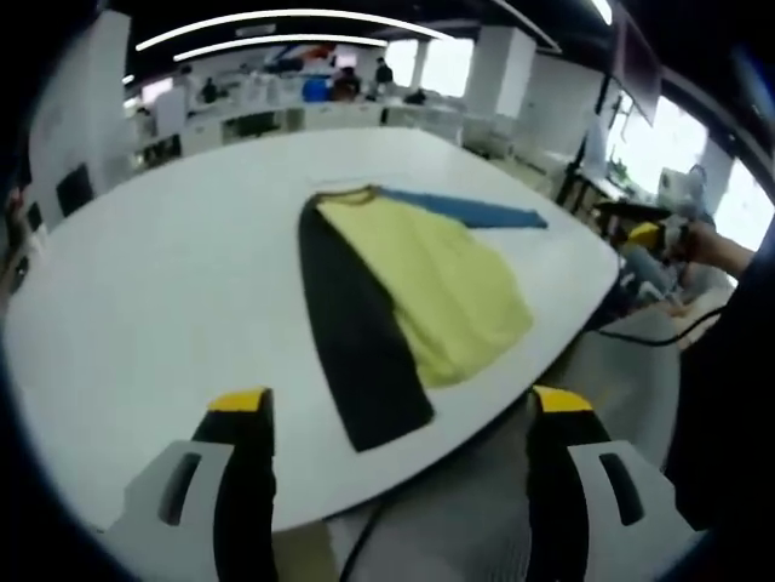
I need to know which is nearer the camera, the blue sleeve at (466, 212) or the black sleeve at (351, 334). The black sleeve
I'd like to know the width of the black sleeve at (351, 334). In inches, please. 4.0 inches
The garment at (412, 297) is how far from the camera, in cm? 32.6 centimeters
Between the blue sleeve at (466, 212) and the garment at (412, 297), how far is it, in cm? 31.4 centimeters
